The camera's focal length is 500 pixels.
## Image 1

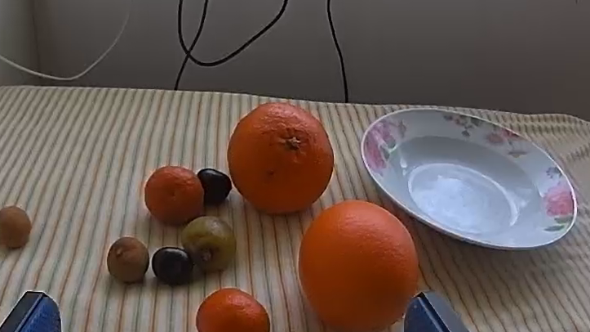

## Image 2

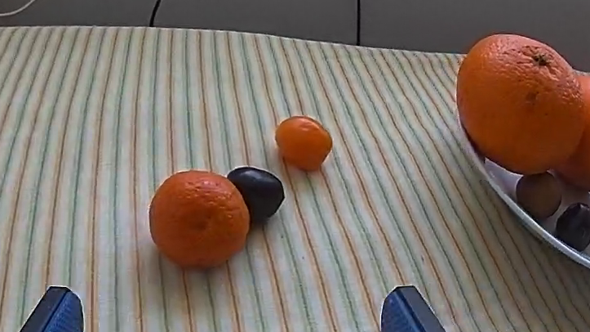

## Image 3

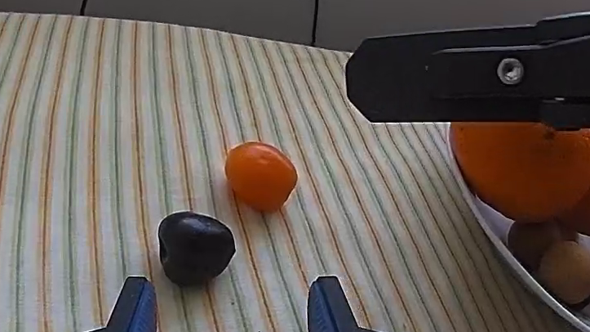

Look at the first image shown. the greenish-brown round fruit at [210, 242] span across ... 3.0 centimeters
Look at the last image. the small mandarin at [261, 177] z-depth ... 19.1 centimeters
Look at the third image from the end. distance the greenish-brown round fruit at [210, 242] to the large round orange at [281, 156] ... 7.2 centimeters
